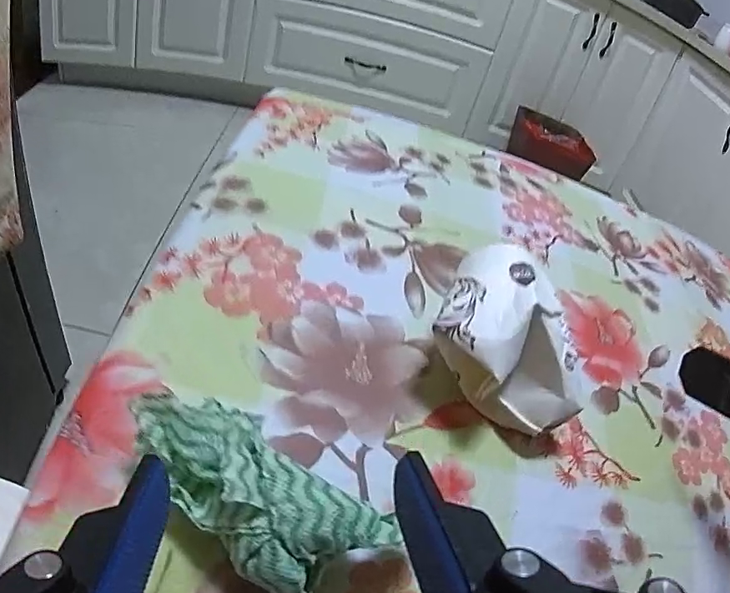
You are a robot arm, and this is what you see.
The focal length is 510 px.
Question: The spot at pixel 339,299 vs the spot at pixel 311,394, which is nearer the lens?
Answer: The spot at pixel 311,394.

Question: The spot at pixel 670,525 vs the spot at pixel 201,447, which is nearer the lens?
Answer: The spot at pixel 201,447.

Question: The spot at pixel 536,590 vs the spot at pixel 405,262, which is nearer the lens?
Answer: The spot at pixel 536,590.

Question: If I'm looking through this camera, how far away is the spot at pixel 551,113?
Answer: 153.5 centimeters.

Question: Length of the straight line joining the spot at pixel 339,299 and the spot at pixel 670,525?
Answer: 20.5 centimeters.

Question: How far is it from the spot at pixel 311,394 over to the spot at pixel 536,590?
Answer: 14.9 centimeters.

